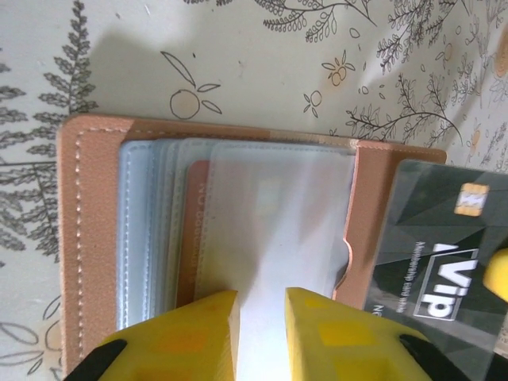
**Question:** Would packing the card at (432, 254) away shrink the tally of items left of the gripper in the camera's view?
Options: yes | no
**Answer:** no

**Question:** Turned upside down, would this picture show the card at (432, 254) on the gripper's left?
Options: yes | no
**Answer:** yes

